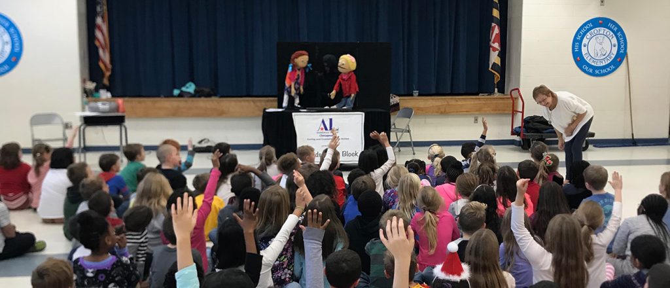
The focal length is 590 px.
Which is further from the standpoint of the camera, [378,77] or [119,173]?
[378,77]

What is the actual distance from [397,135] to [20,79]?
662cm

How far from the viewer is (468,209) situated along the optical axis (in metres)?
2.97

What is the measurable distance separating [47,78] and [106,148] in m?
1.53

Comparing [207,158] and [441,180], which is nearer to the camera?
[441,180]

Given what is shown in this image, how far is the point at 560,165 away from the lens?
8.88 m

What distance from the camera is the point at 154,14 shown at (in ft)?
35.1

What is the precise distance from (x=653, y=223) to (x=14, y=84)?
9.84m

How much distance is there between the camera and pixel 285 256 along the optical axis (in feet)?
10.0

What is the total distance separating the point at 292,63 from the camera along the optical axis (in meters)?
8.91

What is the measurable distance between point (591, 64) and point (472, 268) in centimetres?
978

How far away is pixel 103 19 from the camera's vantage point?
10.3 meters

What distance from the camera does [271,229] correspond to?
306 centimetres

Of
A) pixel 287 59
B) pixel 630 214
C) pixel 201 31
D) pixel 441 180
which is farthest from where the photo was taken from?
pixel 201 31

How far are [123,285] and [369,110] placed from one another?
19.6 feet

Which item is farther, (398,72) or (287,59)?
(398,72)

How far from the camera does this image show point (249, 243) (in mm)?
2455

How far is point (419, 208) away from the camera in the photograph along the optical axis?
3609mm

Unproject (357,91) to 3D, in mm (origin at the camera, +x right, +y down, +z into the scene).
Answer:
(346, -807, 9047)

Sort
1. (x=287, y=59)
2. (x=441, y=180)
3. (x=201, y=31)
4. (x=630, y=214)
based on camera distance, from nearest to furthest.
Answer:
(x=441, y=180)
(x=630, y=214)
(x=287, y=59)
(x=201, y=31)

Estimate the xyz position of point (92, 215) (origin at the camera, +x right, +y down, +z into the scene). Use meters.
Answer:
(-1.16, 0.34, 2.82)

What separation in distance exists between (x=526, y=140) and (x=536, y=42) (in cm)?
183

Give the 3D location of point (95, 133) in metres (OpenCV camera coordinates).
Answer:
(-4.24, -0.19, 10.48)
